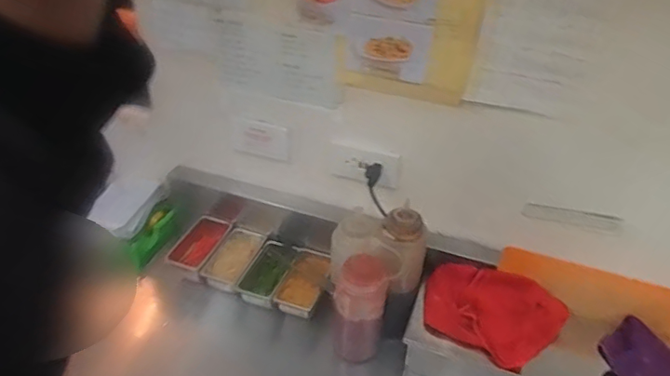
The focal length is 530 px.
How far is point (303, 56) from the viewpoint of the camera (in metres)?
0.845

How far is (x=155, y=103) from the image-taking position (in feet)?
3.292

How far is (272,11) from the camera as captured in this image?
2.686ft

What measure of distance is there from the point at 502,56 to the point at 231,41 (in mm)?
424

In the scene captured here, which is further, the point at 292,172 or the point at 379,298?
the point at 292,172

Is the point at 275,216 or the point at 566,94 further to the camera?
the point at 275,216

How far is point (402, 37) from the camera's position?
0.772 meters

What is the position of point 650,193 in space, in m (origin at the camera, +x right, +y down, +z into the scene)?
(0.470, 0.008, 0.794)

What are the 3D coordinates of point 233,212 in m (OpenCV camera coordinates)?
(-0.206, 0.050, 1.080)

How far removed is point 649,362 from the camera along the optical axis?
2.520 ft

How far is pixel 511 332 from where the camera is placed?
822 millimetres

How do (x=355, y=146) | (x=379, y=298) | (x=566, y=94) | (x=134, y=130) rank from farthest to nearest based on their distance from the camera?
(x=134, y=130)
(x=355, y=146)
(x=379, y=298)
(x=566, y=94)

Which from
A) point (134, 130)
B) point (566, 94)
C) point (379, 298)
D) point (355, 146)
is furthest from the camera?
point (134, 130)

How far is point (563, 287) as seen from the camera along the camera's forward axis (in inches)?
34.25

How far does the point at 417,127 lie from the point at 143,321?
61.5cm

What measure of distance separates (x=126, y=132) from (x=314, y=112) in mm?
403

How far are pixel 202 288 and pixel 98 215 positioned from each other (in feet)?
0.887

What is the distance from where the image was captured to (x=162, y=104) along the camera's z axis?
1.004m

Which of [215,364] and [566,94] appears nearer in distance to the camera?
[566,94]

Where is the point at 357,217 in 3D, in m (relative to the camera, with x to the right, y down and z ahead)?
(0.037, 0.048, 0.869)

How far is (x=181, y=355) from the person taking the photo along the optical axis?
986mm

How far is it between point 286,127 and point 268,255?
0.254m

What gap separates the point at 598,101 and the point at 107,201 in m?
0.903
